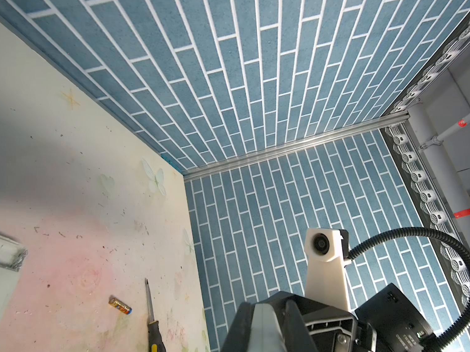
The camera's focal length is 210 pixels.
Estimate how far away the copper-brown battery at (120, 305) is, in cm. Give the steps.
Actual span ≈ 4.0 cm
Endpoints: (110, 299), (130, 312)
Span in the image = √((130 − 110)² + (312 − 299)²) = 24 px
Distance = focal length × actual span ÷ span in the image = 210 × 4.0 ÷ 24 = 35.0 cm
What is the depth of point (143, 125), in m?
0.546
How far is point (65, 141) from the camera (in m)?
0.316
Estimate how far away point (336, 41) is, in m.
0.457
